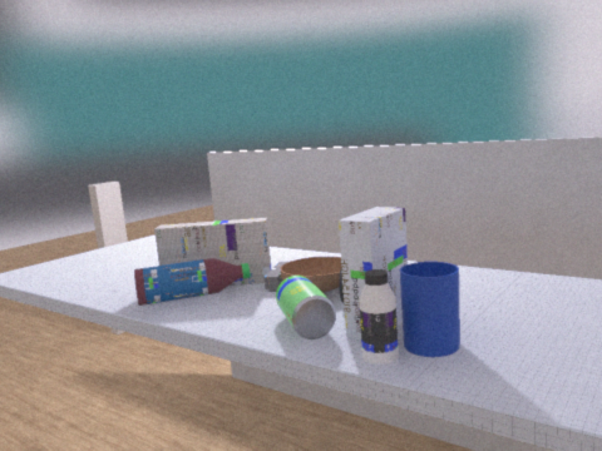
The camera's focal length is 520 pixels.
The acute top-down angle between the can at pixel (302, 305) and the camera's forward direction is 14 degrees.
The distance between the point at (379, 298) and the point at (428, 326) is 75 millimetres.
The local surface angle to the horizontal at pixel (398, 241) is 90 degrees.
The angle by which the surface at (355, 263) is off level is 90 degrees.
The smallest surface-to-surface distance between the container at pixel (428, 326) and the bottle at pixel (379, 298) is 14 millimetres.
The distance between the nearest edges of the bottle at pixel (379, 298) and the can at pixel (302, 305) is 70 millimetres.
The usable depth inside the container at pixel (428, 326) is 104 millimetres.
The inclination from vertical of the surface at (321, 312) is 0 degrees.
